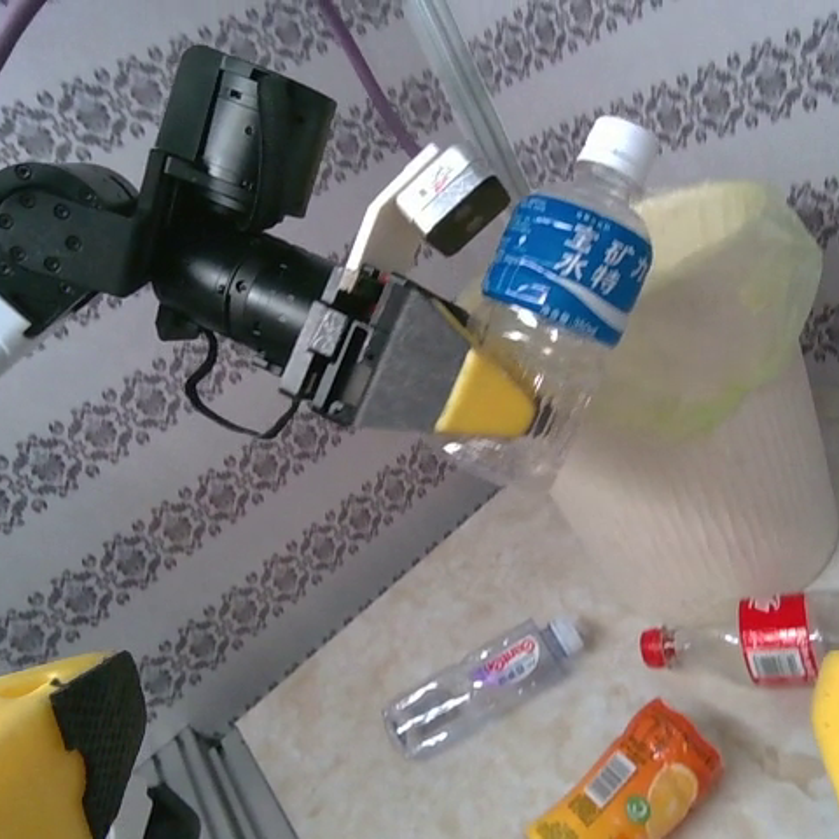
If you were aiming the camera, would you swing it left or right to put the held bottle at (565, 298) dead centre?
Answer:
Right
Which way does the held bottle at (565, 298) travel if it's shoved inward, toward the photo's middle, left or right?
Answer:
Left
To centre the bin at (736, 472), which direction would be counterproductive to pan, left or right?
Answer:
Left
